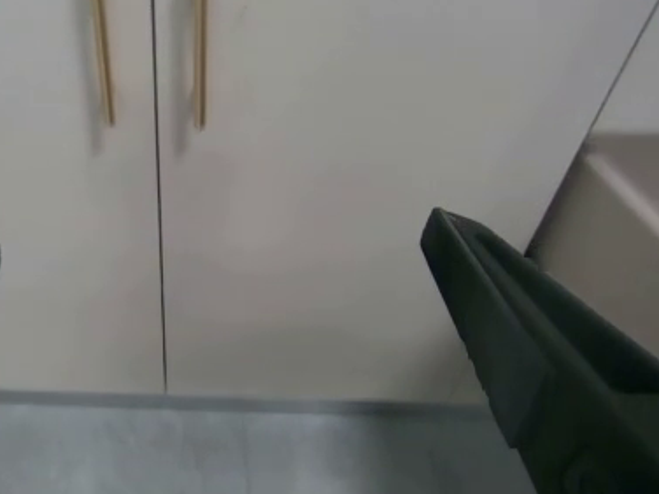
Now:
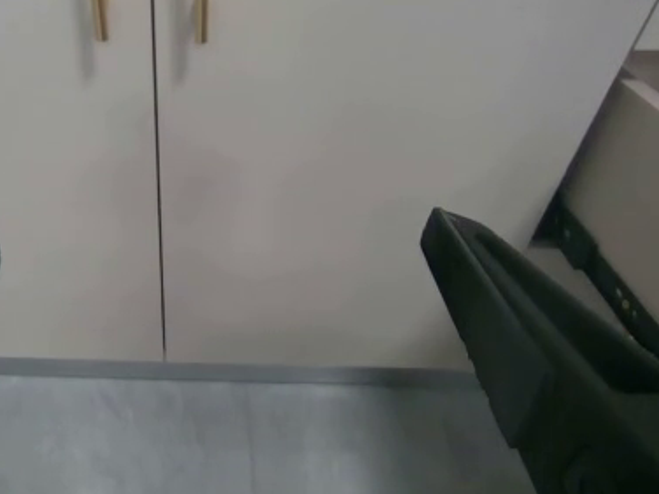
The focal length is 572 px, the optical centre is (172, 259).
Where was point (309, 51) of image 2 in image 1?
[298, 129]
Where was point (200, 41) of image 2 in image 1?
[199, 122]
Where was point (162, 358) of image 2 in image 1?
[162, 390]
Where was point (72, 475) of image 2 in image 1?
out of view
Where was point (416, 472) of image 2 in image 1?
out of view
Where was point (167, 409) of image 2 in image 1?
[168, 437]
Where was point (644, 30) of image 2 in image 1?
[603, 113]
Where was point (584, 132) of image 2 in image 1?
[553, 198]
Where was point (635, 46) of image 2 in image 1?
[596, 126]
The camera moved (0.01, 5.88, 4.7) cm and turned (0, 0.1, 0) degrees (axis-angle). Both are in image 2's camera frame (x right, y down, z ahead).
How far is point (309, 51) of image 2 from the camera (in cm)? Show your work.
In image 1: (298, 129)
Lens distortion: small
Without the rotation = (298, 129) rotated by (0, -0.1, 0) degrees = (297, 129)
Parallax in y = 129 - 51 = 78 px
Pixels from centre = 129 - 259 = -130 px
Depth = (focal length * move down - pixels from centre * move ahead) / parallax = (572 * 5.88 - (-130) * 4.7) / 78 = (3363.36 - (-611)) / 78 = 3974.36 / 78 = 51.0 cm
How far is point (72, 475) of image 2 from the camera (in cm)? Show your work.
In image 1: out of view, so can't triangulate
Depth by eye: about 80.7 cm
